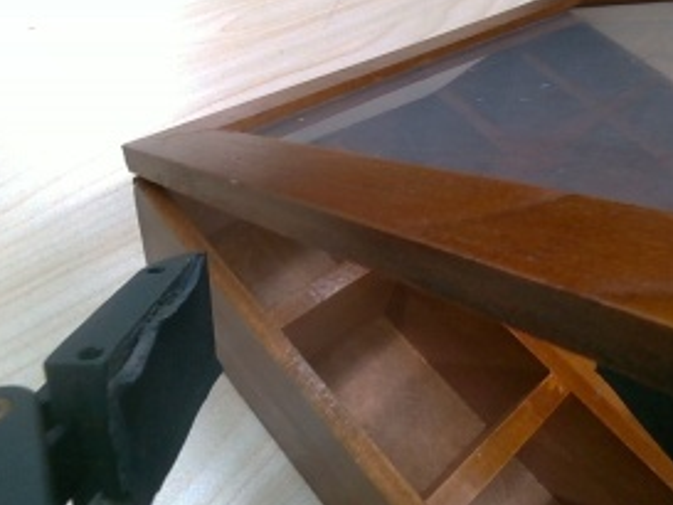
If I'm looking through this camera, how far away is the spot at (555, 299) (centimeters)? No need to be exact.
6 cm
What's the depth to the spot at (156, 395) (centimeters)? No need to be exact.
7 cm
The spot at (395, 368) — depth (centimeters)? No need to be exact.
20 cm
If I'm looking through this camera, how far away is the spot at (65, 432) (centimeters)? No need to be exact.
6 cm
